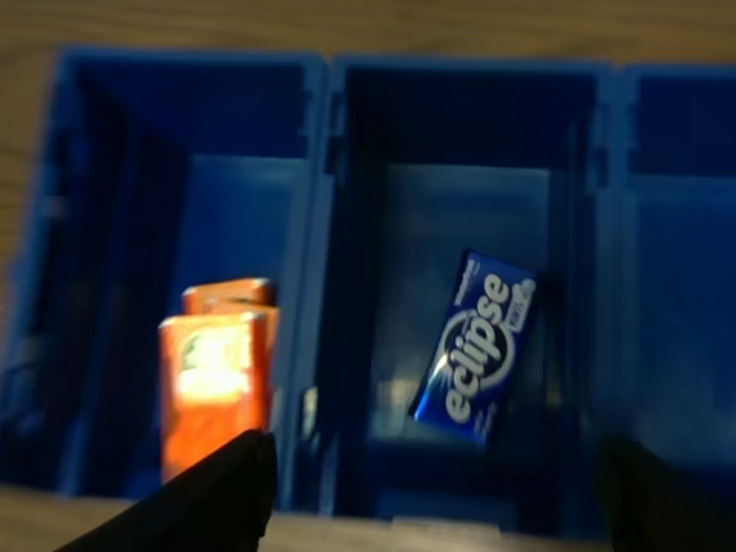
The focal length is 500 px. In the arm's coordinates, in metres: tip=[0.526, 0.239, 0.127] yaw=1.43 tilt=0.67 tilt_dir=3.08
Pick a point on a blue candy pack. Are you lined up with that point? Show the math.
Blue candy pack: pixel (476, 368)
Spot straight below the gripper: (459, 400)
Error right in the image ≈ 0.006 m
Error up in the image ≈ 0.013 m
Image right, in the arm's axes = (cos(yaw), sin(yaw)) = (cos(1.43), sin(1.43)) = (0.140, 0.990)
Image up, in the arm's axes = (-sin(yaw), cos(yaw)) = (-0.990, 0.140)
Move = error right × image right + error up × image up = 0.006 × (0.140, 0.990) + 0.013 × (-0.990, 0.140) = (-0.012, 0.008) m
Target = tip + move = (0.526, 0.239) + (-0.012, 0.008) = (0.514, 0.247) m
Length of the move = √((-0.012)² + 0.008²) = 0.014 m
Lined up (within 0.02 m)? 0.014 < 0.02, so yes
